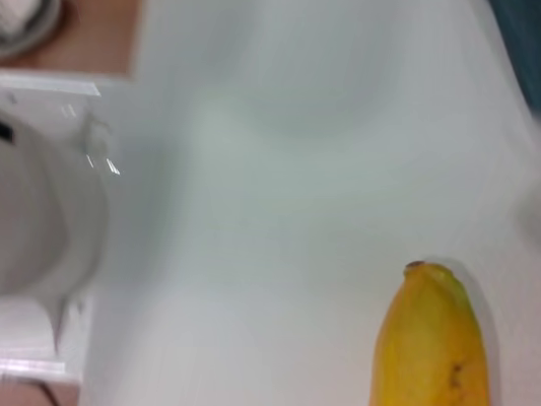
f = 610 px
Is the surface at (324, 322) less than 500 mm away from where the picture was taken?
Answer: Yes.
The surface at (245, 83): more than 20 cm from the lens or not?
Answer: Yes.
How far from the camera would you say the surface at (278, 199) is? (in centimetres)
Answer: 29.8 cm.
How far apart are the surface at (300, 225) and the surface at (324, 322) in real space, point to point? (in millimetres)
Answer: 47 mm.
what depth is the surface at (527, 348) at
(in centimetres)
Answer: 27.1 cm.
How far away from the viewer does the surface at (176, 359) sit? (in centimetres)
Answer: 29.2 cm.
